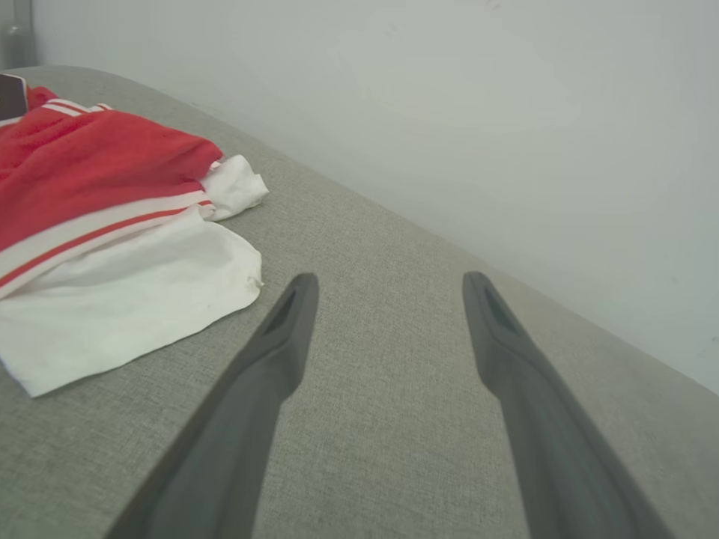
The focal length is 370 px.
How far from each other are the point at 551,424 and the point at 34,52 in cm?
98.0

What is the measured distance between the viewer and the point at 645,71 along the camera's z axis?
45.0cm

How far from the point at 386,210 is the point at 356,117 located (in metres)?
0.23

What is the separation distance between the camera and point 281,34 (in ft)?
1.81

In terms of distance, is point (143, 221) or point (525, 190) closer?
point (143, 221)

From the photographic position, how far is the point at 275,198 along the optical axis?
364mm

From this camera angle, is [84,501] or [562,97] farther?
[562,97]

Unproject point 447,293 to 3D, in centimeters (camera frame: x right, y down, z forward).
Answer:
(8.8, 2.3, 35.8)

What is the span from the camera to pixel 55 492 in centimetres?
16.2

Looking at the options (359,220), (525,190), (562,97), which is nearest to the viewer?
(359,220)

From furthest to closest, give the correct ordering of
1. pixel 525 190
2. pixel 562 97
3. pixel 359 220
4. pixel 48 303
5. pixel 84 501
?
pixel 525 190, pixel 562 97, pixel 359 220, pixel 48 303, pixel 84 501

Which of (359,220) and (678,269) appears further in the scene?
(678,269)

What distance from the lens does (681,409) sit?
1.263ft

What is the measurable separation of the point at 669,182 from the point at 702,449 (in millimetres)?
404

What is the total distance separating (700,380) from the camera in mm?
727

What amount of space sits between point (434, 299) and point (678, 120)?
492 millimetres

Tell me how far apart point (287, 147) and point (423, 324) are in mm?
466

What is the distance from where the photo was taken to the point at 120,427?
186mm

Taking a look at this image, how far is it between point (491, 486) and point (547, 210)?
1.651ft

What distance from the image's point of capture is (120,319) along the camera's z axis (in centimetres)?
21.9

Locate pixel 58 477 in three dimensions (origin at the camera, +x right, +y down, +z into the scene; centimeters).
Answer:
(-12.8, 8.9, 16.6)

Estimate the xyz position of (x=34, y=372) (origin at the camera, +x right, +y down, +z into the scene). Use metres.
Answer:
(-0.153, 0.049, 0.184)

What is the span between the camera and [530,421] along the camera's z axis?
0.06 meters
